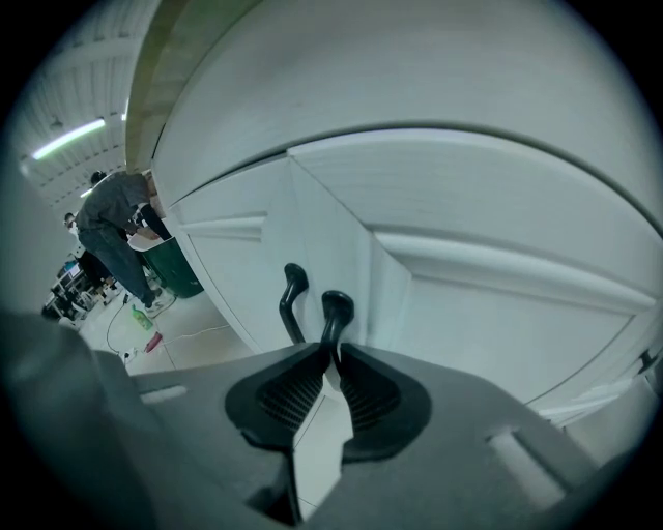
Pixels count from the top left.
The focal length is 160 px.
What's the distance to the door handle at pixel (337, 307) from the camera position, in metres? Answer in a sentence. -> The distance from the camera to the door handle at pixel (337, 307) is 0.102 m.
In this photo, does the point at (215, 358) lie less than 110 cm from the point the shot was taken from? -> Yes.
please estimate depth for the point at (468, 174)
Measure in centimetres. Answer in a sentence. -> The point at (468, 174) lies at roughly 3.3 cm from the camera.
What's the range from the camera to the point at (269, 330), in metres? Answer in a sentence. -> Relative to the camera, the point at (269, 330) sits at a depth of 0.206 m.
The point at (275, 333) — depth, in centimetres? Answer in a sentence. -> From where the picture was taken, the point at (275, 333) is about 20.1 cm away.
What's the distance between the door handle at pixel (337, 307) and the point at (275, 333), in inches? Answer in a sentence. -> The point at (275, 333) lies at a distance from the door handle at pixel (337, 307) of about 5.8 in.
